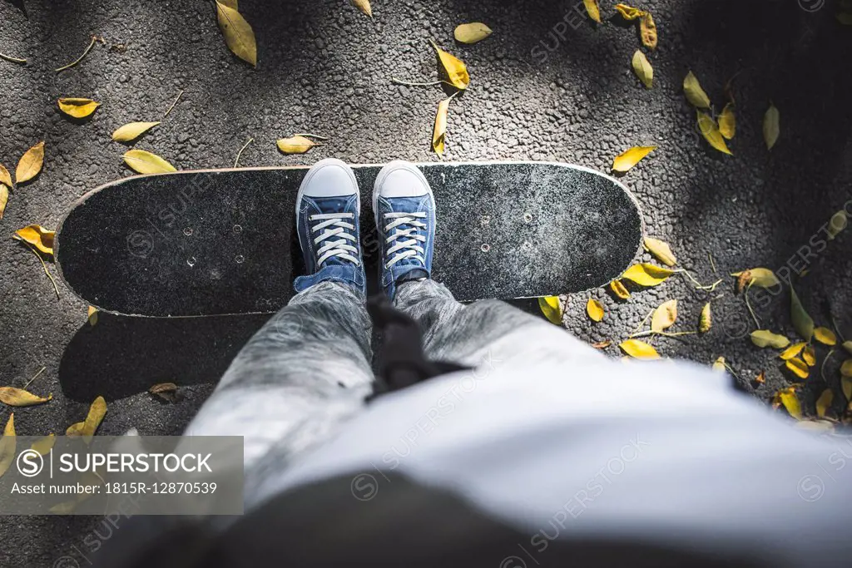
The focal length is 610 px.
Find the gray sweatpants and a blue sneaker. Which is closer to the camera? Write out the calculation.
Gray sweatpants: at (339, 372), depth ≈ 58.0 cm
Blue sneaker: at (330, 225), depth ≈ 82.7 cm
Comparison: 58.0 < 82.7
Answer: gray sweatpants
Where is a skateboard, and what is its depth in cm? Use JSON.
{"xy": [263, 251], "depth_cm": 82.3}
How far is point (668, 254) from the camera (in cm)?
86.7
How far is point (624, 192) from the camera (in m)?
0.832
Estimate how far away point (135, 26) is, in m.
0.821
